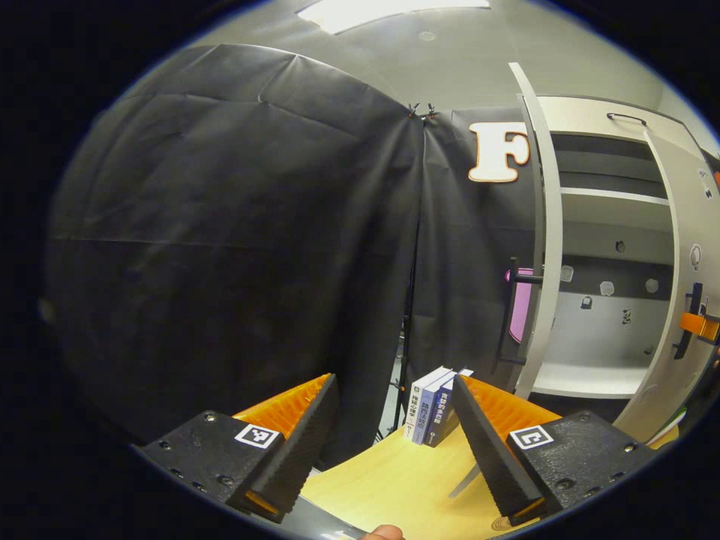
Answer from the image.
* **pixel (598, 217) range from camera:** 35.1 cm
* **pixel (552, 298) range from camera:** 14.6 cm
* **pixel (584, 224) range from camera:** 42.8 cm
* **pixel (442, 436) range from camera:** 55.2 cm
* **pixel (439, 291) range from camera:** 78.9 cm
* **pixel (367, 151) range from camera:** 62.4 cm
